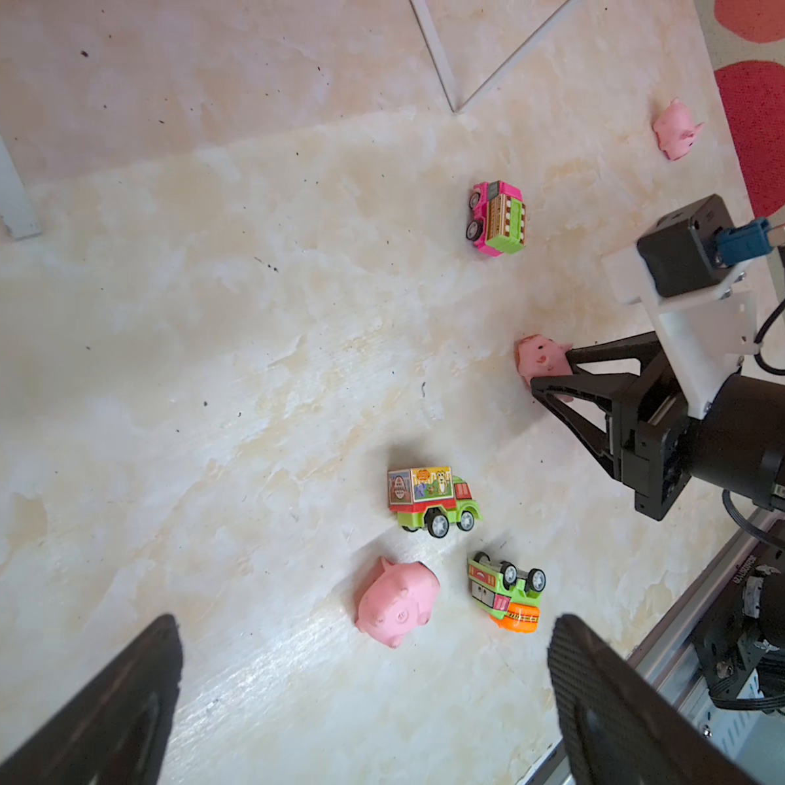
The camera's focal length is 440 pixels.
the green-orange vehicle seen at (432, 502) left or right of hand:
right
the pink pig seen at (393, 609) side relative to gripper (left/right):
right
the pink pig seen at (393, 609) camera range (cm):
23.4
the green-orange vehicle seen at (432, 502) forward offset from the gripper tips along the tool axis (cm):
13.4
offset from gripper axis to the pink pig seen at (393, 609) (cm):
1.5 to the right and 11.8 down
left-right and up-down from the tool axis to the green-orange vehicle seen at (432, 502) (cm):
3.9 to the right and 8.2 down
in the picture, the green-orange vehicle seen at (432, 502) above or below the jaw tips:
above
